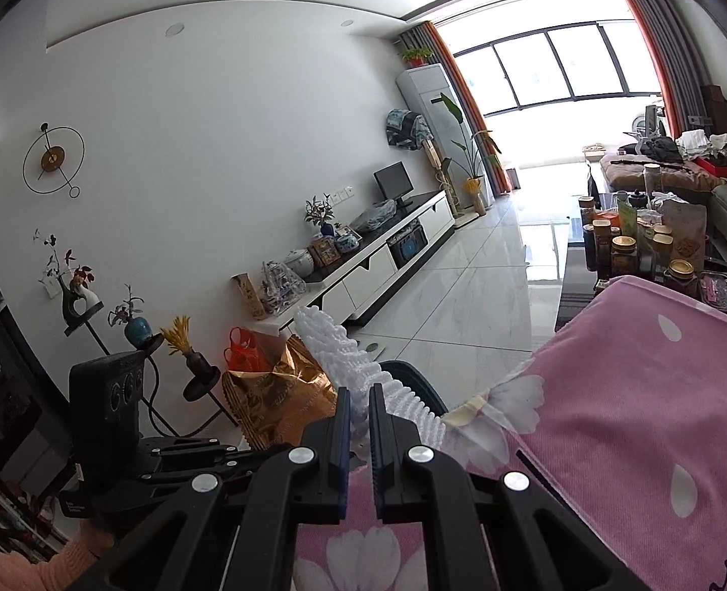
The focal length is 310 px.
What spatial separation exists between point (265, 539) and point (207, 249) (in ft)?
5.916

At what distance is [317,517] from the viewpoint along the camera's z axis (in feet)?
0.198

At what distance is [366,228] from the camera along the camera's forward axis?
2.274m

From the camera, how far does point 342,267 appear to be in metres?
1.829

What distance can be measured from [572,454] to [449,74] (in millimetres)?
3695

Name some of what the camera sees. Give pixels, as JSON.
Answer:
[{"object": "wrapper", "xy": [278, 399]}, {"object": "white foam fruit net", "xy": [339, 349]}]

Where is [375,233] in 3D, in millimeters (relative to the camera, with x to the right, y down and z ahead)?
(86, -438, 2159)

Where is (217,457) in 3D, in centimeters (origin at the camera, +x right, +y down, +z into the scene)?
(-9.7, 10.5, 16.8)

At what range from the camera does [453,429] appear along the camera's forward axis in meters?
0.217

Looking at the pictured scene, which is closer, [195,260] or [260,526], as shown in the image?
[260,526]

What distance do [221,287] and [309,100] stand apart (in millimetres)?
1614

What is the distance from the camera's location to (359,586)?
130mm

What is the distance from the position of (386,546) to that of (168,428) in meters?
1.632

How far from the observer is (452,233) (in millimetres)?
2753

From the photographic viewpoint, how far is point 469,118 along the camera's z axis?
2872 mm

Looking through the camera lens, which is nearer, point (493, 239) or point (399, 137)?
point (493, 239)

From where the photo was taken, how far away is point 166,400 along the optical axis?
1.362m

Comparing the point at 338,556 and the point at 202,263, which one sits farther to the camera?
the point at 202,263
